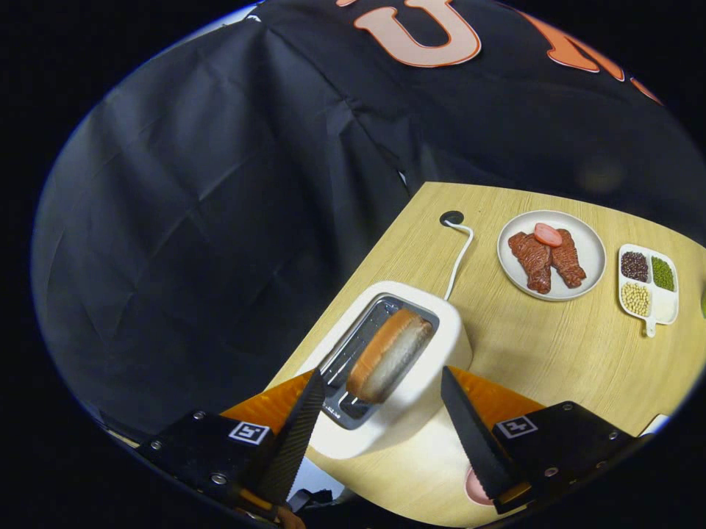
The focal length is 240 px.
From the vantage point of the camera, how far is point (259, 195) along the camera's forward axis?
70.2 cm

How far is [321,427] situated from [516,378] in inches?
10.44

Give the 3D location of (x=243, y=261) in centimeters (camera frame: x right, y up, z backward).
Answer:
(-35.4, 1.2, -72.1)

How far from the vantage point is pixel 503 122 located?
1.441 feet

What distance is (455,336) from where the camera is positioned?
0.181 m

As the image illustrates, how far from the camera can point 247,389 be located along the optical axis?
30.96 inches

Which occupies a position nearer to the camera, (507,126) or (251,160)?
(507,126)

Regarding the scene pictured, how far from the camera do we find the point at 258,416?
0.264 ft

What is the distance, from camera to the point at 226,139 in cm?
56.3

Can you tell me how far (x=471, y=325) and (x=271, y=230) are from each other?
2.186ft

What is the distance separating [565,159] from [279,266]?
949 millimetres

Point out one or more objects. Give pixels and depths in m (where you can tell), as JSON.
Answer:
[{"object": "round plate", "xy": [587, 250]}, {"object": "pink sausage slice", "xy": [548, 235], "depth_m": 0.315}, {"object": "white toaster", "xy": [410, 368], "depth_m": 0.176}]

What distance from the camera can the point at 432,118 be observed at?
2.081 feet

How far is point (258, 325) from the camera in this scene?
2.595 ft

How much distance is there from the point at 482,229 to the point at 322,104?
0.728 meters

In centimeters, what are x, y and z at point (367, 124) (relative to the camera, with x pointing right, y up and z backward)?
(3.6, 60.5, -76.3)

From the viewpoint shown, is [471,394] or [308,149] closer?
[471,394]

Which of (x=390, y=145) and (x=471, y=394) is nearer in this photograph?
(x=471, y=394)
